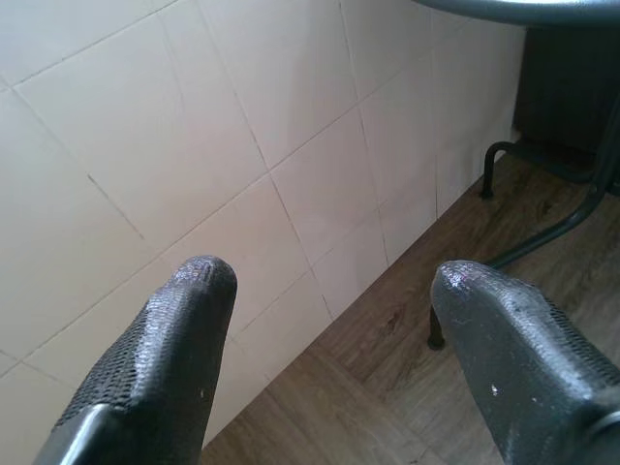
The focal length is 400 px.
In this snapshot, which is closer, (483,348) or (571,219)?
(483,348)

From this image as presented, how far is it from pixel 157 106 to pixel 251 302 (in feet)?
1.208

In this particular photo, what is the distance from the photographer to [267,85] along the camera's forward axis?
495 mm

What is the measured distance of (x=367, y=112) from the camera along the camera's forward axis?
657 millimetres

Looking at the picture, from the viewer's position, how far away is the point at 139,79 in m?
0.397

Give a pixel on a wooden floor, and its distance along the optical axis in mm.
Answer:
(387, 408), 751 mm

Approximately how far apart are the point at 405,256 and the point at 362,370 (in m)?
0.295

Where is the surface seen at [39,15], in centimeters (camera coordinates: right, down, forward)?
(-22.6, -18.1, 32.6)

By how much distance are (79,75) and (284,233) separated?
36.7 centimetres

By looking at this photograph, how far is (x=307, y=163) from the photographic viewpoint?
2.015ft

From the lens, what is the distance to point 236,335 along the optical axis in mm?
692

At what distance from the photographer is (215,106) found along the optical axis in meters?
0.460

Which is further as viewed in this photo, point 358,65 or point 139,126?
point 358,65

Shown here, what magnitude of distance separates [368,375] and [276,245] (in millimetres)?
352

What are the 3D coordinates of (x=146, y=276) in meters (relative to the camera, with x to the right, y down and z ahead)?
(-0.213, 0.057, 0.506)

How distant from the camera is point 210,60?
433mm

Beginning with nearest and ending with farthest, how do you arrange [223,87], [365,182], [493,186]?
[223,87] → [365,182] → [493,186]

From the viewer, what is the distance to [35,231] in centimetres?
39.8
